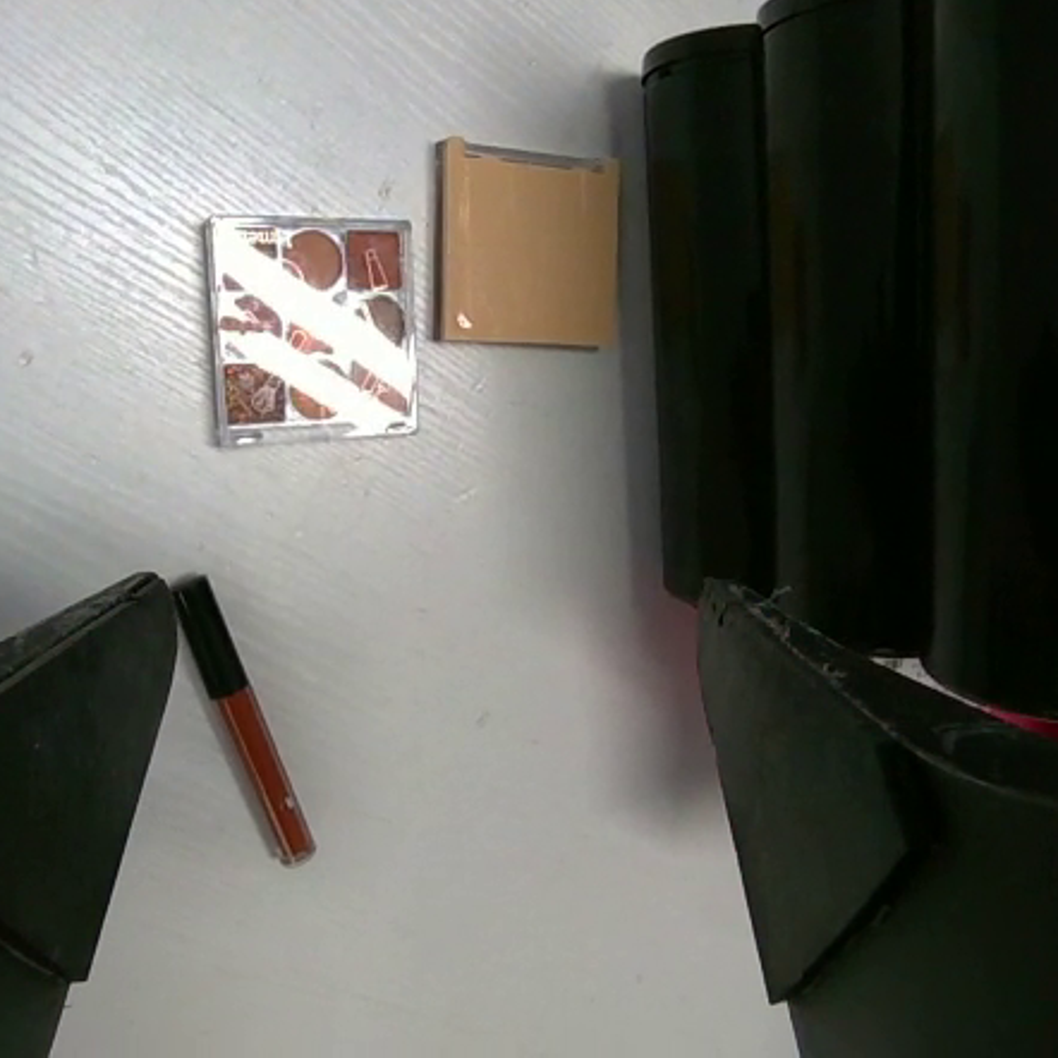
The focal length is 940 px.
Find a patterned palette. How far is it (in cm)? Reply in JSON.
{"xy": [312, 324], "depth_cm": 30.3}
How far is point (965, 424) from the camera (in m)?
0.23
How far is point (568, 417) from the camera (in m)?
0.35
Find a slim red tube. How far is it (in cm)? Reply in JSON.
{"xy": [245, 721], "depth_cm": 30.2}
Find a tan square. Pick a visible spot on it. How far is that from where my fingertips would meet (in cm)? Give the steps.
Where the fingertips would meet: at (432, 598), depth ≈ 14.9 cm
Tan square: at (527, 245), depth ≈ 32.7 cm
Forward = object depth - fingertip depth = 32.7 - 14.9 = 17.8 cm
Right of the fingertips ≈ 2.7 cm
Down from the fingertips ≈ -10.3 cm
Distance = √(forward² + right² + down²) = √(17.8² + 2.7² + (-10.3)²) = 20.7 cm
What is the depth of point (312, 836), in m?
0.33
